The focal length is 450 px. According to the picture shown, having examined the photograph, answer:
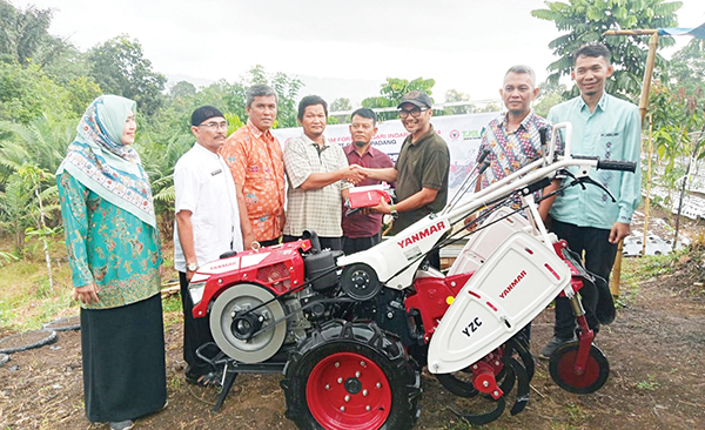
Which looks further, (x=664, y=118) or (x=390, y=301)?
(x=664, y=118)

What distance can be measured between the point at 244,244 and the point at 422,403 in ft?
5.44

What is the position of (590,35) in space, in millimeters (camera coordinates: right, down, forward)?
(7259, -5467, 13836)

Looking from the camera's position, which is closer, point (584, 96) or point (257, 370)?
point (257, 370)

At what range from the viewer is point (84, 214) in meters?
2.47

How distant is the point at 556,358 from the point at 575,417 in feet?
1.26

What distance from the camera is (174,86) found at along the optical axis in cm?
5038

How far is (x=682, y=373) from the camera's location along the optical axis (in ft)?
10.6

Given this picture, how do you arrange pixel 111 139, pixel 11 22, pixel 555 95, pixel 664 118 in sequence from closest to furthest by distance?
pixel 111 139 < pixel 664 118 < pixel 11 22 < pixel 555 95

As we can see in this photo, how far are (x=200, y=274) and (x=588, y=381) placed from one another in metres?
2.37

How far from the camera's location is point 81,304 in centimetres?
262

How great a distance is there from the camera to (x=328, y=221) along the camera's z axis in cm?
362

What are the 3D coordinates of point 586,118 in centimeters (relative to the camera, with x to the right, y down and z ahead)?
(166, -69, 322)

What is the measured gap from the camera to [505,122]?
3.36 m

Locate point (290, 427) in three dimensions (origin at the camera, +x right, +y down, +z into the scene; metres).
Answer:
(-0.36, 1.25, 2.67)

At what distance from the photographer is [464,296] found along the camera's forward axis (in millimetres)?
2354

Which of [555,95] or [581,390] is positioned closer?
[581,390]

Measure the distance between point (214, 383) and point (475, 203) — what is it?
2157mm

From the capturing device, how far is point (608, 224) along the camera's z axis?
316cm

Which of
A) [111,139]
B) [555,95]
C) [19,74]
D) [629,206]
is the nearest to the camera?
[111,139]

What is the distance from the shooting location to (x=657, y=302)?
480cm

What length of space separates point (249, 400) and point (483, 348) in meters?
1.58

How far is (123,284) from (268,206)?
1.18 m
